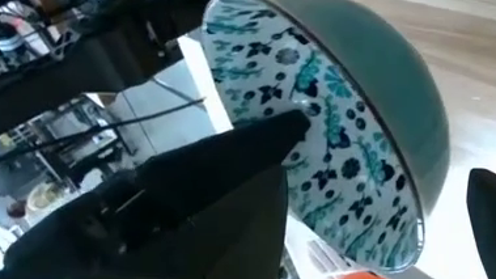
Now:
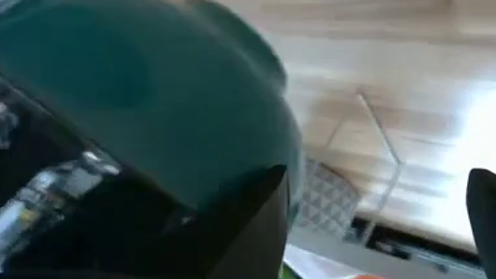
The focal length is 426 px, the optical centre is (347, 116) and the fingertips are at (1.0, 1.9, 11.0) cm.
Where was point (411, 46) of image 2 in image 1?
[463, 80]
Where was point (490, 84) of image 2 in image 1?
out of view
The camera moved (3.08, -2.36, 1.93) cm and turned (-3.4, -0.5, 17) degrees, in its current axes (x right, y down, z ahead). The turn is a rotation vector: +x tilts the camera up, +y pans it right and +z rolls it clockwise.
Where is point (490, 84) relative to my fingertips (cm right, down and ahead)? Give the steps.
In image 1: out of view, so can't triangulate
Estimated depth ≈ 30.7 cm
Right of the camera = (x - centre x) · depth / focal length = (490 - 347) · 30.7 / 426 = 10.3 cm
Down from the camera = (y - centre y) · depth / focal length = (84 - 116) · 30.7 / 426 = -2.3 cm
Offset = (right, down, depth) - fingertips = (10.3, -2.3, 30.7) - (1.0, 1.9, 11.0) = (9.3, -4.2, 19.7) cm
If I closed now, would that point be between the fingertips? no
